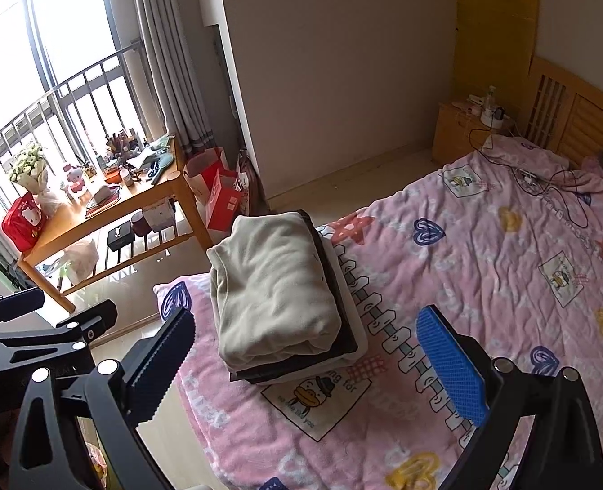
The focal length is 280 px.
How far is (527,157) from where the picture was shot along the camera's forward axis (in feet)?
3.062

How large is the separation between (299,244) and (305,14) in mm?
1103

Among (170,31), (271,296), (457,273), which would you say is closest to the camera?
(271,296)

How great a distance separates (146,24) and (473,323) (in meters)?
1.837

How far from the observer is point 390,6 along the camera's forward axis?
1.021m

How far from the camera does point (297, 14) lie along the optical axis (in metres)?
0.919

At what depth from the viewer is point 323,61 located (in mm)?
1150

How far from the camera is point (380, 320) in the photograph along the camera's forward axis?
0.641 m

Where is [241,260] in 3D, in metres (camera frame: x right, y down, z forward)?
(-0.129, 0.034, 0.588)

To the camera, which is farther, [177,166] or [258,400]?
[177,166]

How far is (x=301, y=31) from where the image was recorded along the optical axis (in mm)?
990

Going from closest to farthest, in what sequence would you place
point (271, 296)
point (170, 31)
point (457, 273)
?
point (271, 296)
point (457, 273)
point (170, 31)

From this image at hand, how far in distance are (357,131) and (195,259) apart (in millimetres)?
1195

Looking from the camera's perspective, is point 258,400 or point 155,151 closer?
point 258,400

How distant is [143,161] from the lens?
3.749 ft

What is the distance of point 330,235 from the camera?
33.25 inches

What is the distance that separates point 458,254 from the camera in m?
0.739

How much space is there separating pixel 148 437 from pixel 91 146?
1.605 m

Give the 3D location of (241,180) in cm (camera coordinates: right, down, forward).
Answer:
(-32.4, -34.7, 144.5)

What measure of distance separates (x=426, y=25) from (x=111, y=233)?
2.272 metres

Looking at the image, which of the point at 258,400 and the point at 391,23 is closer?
the point at 258,400

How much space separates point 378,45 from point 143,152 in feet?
4.562

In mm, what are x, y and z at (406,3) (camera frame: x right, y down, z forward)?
(588, -1357, 1024)
